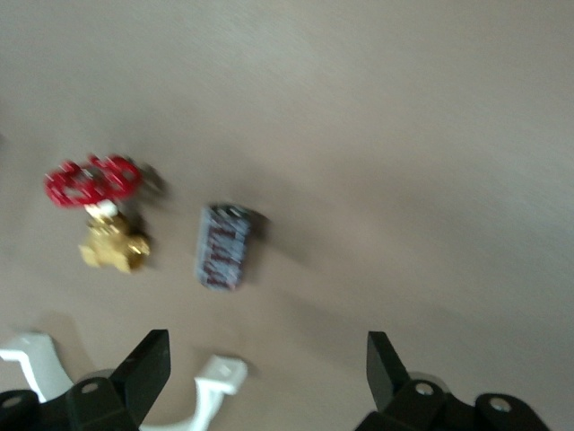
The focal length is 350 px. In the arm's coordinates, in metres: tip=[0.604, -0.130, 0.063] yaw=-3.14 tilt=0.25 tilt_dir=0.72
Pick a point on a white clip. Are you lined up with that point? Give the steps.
White clip: pixel (211, 386)
Where the gripper would land: (293, 288)
Offset right in the image ≈ -0.053 m
Offset up in the image ≈ -0.065 m
Image right, in the arm's axes = (cos(yaw), sin(yaw)) = (cos(-3.14), sin(-3.14)) = (-1.000, -0.002)
Image up, in the arm's axes = (-sin(yaw), cos(yaw)) = (0.002, -1.000)
Move = offset right × image right + offset up × image up = -0.053 × (-1.000, -0.002) + (-0.065) × (0.002, -1.000) = (0.053, 0.065) m
Goal = tip + move = (0.604, -0.130) + (0.053, 0.065) = (0.657, -0.065) m
Distance to move = √(0.053² + 0.065²) = 0.084 m
Lined up (within 0.02 m)? 0.084 ≥ 0.02, so no
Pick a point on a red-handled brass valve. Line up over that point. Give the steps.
Red-handled brass valve: pixel (95, 211)
Where the gripper would land: (293, 288)
Offset right in the image ≈ -0.119 m
Offset up in the image ≈ 0.055 m
Image right, in the arm's axes = (cos(yaw), sin(yaw)) = (cos(-3.14), sin(-3.14)) = (-1.000, -0.002)
Image up, in the arm's axes = (-sin(yaw), cos(yaw)) = (0.002, -1.000)
Move = offset right × image right + offset up × image up = -0.119 × (-1.000, -0.002) + 0.055 × (0.002, -1.000) = (0.119, -0.055) m
Goal = tip + move = (0.604, -0.130) + (0.119, -0.055) = (0.723, -0.185) m
Distance to move = √(0.119² + (-0.055)²) = 0.131 m
Lined up to begin with (within 0.02 m)? 0.131 ≥ 0.02, so no
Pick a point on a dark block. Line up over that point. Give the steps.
Dark block: pixel (222, 244)
Where the gripper would land: (293, 288)
Offset right in the image ≈ -0.036 m
Offset up in the image ≈ 0.038 m
Image right, in the arm's axes = (cos(yaw), sin(yaw)) = (cos(-3.14), sin(-3.14)) = (-1.000, -0.002)
Image up, in the arm's axes = (-sin(yaw), cos(yaw)) = (0.002, -1.000)
Move = offset right × image right + offset up × image up = -0.036 × (-1.000, -0.002) + 0.038 × (0.002, -1.000) = (0.036, -0.038) m
Goal = tip + move = (0.604, -0.130) + (0.036, -0.038) = (0.640, -0.168) m
Distance to move = √(0.036² + (-0.038)²) = 0.052 m
Lined up to begin with (within 0.02 m)? 0.052 ≥ 0.02, so no
